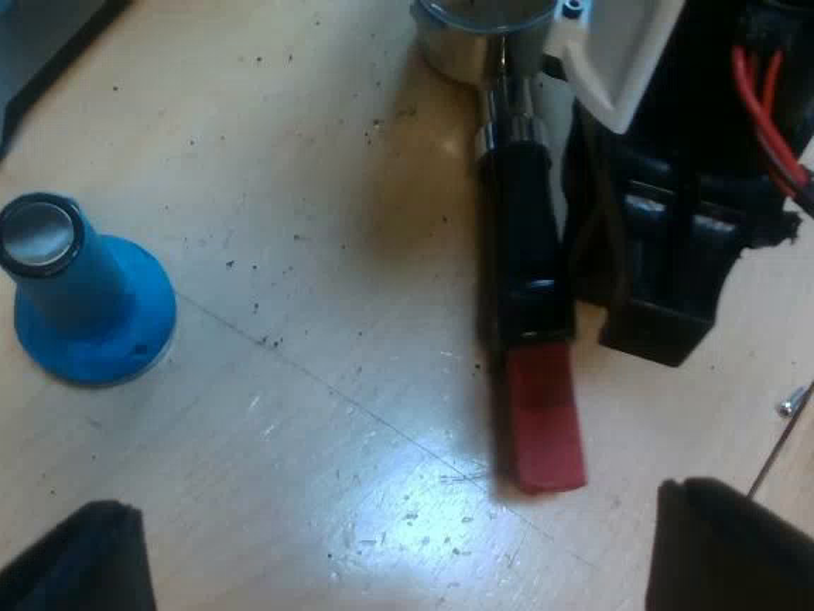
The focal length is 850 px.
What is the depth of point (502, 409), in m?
0.295
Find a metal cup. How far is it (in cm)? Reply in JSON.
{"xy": [469, 37], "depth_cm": 29.4}
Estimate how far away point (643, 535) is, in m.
0.288
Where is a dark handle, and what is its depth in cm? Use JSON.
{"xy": [526, 214], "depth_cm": 28.4}
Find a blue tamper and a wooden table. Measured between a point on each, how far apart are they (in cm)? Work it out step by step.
Blue tamper: at (88, 299), depth: about 24.4 cm
Wooden table: at (334, 423), depth: about 28.8 cm
Offset across the image: about 7.8 cm
Depth offset = 28.8 - 24.4 = 4.4 cm
Straight-line distance = sqrt(offset across the image^2 + depth offset^2) = sqrt(7.8^2 + 4.4^2) = 9.0 cm
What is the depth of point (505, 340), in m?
0.276
